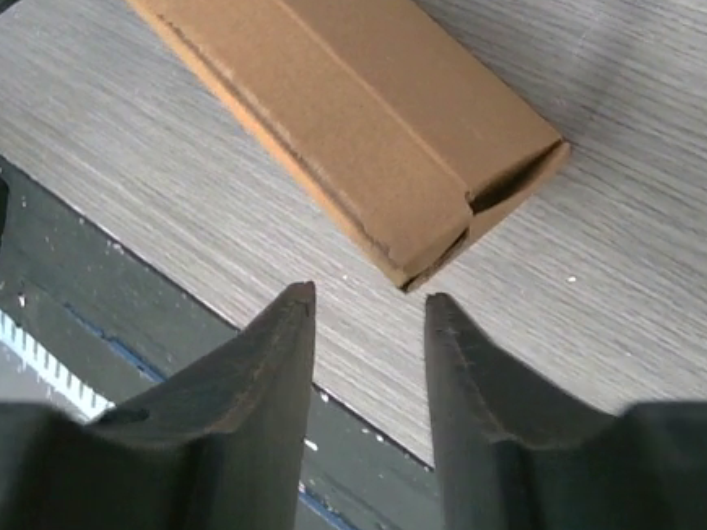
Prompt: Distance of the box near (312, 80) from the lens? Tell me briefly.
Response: Approximately 144mm.

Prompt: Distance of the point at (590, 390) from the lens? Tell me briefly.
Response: Approximately 223mm.

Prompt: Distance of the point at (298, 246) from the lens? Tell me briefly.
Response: Approximately 273mm.

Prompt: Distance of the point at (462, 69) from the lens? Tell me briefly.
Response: Approximately 190mm.

